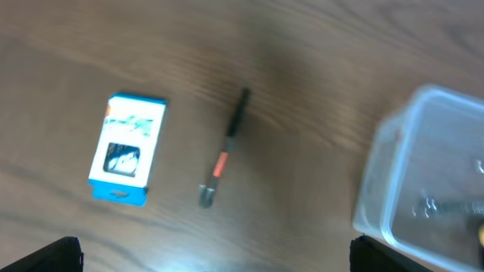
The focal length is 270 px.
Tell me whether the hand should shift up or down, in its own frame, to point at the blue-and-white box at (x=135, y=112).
down
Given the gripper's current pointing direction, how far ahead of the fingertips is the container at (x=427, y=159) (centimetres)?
around 27.9 cm
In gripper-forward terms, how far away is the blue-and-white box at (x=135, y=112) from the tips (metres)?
around 0.300 m
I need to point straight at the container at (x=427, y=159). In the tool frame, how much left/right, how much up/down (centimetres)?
30.5 cm right, 11.1 cm down
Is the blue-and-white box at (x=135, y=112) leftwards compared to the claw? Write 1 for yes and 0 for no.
1
